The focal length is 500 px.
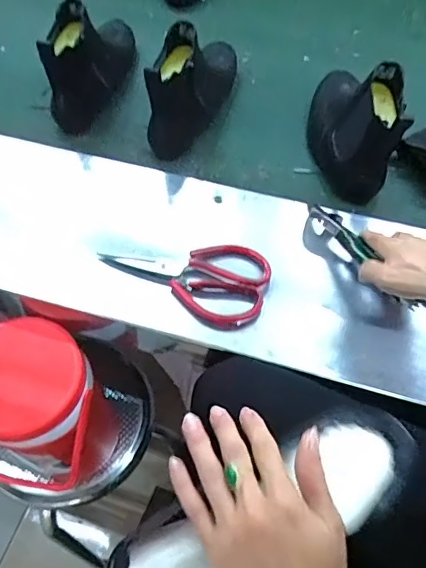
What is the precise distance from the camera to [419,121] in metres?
1.07

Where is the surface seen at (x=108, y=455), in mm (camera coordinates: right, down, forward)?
(-163, 267, 756)

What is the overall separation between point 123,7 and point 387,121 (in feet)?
1.91

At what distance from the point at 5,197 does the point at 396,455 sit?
0.57 m

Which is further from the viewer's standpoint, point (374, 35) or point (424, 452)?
point (374, 35)

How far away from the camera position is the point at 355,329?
0.54m

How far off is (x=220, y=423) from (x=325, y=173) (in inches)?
18.16

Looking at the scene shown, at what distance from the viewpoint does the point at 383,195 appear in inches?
26.50

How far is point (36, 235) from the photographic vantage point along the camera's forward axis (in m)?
0.64

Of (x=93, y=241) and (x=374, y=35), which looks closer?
(x=93, y=241)

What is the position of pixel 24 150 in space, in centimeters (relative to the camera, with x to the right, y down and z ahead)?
(-26.3, -18.5, 72.3)

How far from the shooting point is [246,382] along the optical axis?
515 mm

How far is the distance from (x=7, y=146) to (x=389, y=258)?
1.782 feet

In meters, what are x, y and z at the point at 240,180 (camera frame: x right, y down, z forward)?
(0.038, -0.141, 0.703)

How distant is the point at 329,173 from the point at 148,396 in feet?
1.47

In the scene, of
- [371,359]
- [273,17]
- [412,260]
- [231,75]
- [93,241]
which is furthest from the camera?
[273,17]

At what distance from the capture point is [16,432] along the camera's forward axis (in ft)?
1.72

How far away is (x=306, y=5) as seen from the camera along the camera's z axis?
0.97 metres

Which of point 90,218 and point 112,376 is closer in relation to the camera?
point 90,218

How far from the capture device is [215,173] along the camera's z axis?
2.324 feet

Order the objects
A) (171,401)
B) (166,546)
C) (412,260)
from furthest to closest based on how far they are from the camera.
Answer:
(171,401) > (412,260) > (166,546)

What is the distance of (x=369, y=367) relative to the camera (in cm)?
51.5

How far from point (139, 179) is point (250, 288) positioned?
0.745 ft
